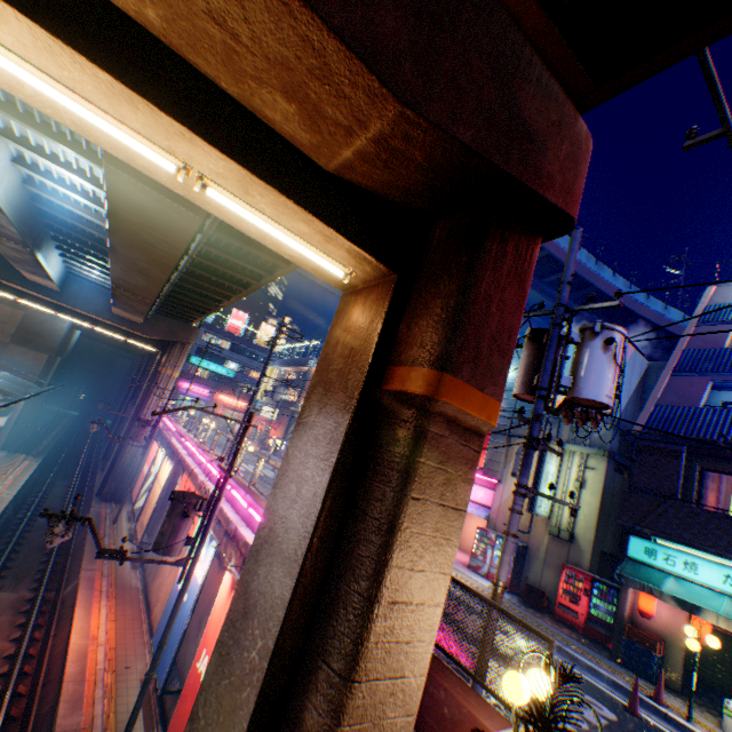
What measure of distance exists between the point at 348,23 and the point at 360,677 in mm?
6238

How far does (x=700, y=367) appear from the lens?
14.2 meters

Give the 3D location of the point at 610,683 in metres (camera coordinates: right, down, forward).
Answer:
(7.02, 9.13, 10.52)

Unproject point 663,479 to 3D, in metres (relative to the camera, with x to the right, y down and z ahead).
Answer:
(9.81, 3.75, 12.05)

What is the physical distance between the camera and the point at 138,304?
22.3 meters

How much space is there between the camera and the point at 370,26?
10.4ft

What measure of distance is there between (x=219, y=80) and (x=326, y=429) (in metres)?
4.16

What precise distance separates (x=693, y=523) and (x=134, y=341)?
1428 inches

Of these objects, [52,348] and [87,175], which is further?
[52,348]

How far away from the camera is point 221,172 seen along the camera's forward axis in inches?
165

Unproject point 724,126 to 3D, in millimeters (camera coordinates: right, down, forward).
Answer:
(4887, -3266, 4988)

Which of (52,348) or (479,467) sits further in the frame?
(52,348)

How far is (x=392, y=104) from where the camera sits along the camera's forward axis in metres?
3.41

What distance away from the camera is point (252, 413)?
11.7 m

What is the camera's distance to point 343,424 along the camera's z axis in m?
4.80

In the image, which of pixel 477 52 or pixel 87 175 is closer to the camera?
pixel 477 52

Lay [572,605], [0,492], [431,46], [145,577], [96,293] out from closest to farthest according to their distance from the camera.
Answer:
[431,46], [572,605], [145,577], [0,492], [96,293]

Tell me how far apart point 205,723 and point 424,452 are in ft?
14.7

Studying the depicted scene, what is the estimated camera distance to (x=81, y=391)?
75125 mm

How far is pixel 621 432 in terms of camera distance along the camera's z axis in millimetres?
17125

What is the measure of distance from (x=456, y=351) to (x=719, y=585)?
1305 cm

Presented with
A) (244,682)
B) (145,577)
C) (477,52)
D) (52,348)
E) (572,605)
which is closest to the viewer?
(477,52)

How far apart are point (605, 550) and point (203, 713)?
56.4 feet
